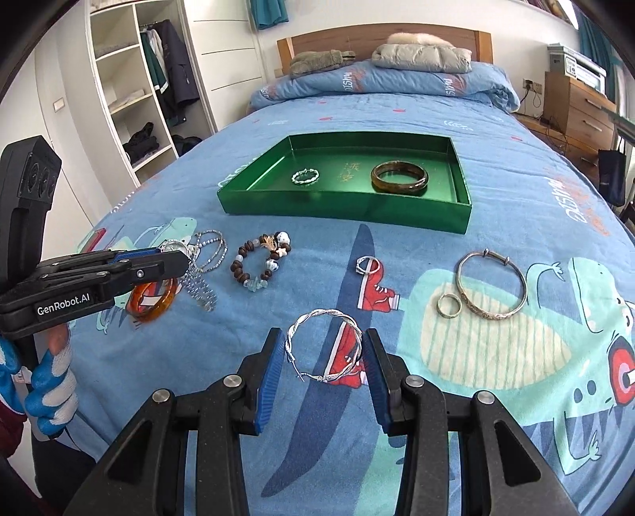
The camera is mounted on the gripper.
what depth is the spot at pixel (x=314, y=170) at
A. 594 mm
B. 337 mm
B. 337 mm
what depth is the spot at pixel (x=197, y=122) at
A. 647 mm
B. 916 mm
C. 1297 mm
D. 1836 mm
C. 1297 mm
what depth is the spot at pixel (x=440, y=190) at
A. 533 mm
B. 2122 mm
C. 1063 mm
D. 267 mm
D. 267 mm
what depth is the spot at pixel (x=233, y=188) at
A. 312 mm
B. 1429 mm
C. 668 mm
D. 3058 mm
A. 312 mm
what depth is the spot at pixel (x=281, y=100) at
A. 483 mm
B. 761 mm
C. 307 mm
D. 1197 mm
D. 1197 mm
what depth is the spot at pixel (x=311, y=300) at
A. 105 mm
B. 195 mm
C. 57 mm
B. 195 mm
